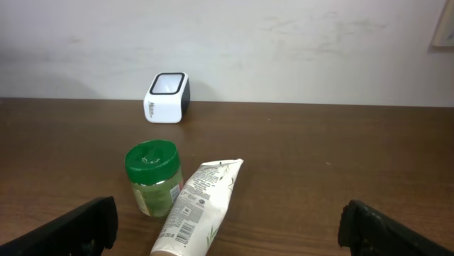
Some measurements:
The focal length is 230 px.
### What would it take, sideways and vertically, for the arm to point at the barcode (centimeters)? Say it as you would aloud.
Left by five centimetres; down by twelve centimetres.

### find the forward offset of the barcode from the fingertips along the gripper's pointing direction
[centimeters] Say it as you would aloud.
Ten centimetres.

